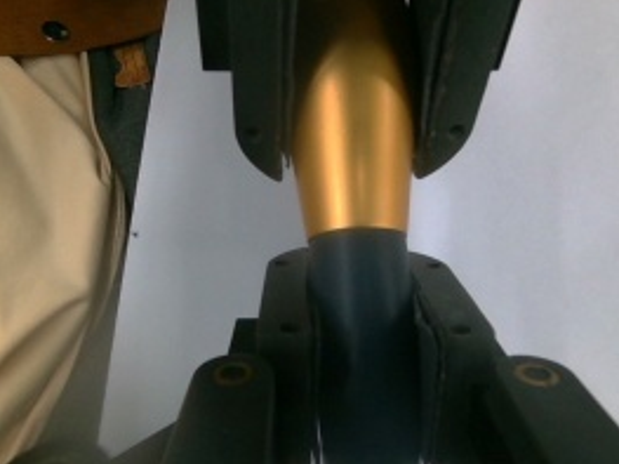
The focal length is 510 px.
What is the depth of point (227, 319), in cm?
17.1
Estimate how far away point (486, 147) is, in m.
0.168
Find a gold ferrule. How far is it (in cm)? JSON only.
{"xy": [351, 135], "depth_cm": 7.8}
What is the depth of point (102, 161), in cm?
27.0
